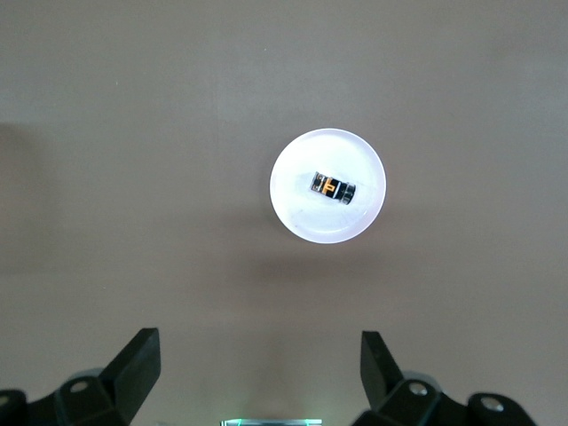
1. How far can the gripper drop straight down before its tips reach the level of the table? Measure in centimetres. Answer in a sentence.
The tool tip's height over the table is 42.0 cm.
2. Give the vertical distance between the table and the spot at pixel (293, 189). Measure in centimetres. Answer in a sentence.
Measured up from the table, the spot at pixel (293, 189) is at 0.0 cm.
